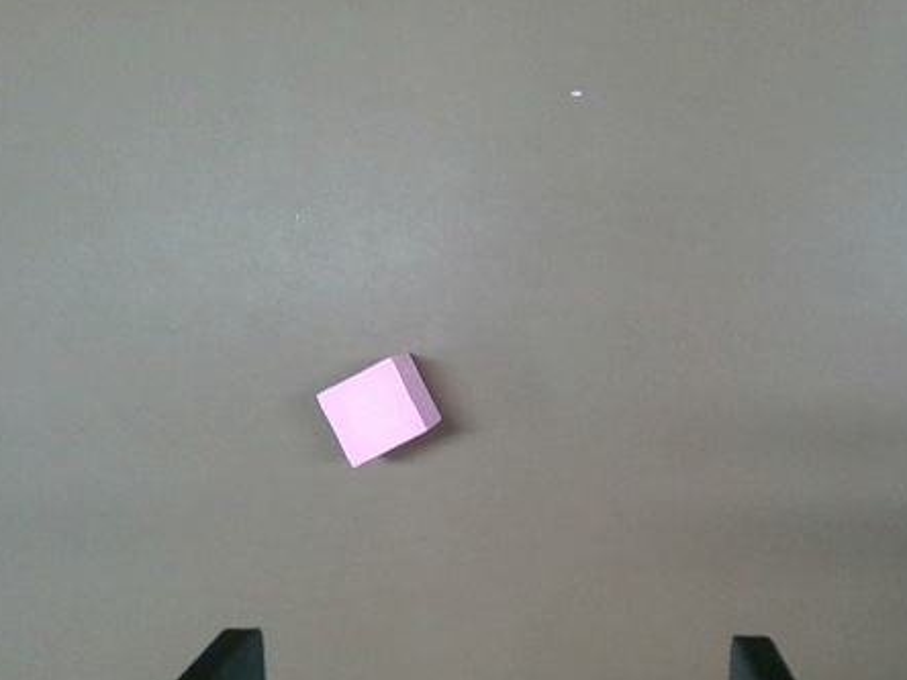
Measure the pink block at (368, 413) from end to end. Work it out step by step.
Physical size ~ 7.3 cm
Edge pixels: (335, 430), (425, 386)
Size in the image = sqrt((425 - 335)**2 + (430 - 386)**2) = 100 px
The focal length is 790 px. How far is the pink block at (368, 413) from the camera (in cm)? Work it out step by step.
Distance = focal length * physical size / size in the image = 790 * 7.3 / 100 = 57.7 cm
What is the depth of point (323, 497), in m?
0.635
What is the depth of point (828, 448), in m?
0.611
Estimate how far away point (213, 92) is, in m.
0.613
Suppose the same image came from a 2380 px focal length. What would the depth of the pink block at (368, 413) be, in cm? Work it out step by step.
Distance = focal length * physical size / size in the image = 2380 * 7.3 / 100 = 173.7 cm
